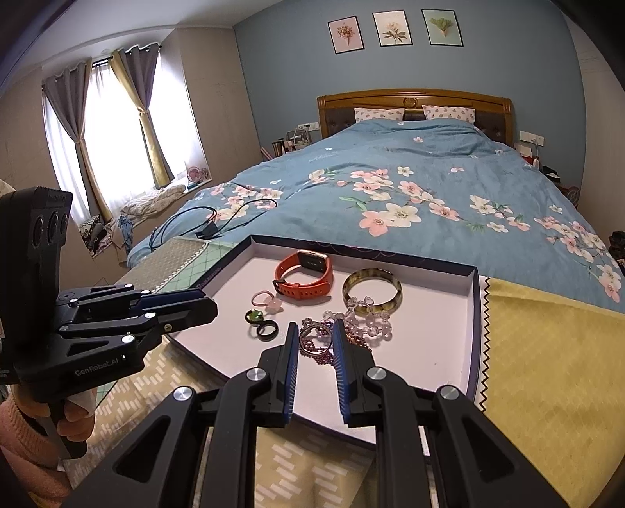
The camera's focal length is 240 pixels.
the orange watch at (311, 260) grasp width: 6.9cm
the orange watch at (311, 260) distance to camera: 28.4cm
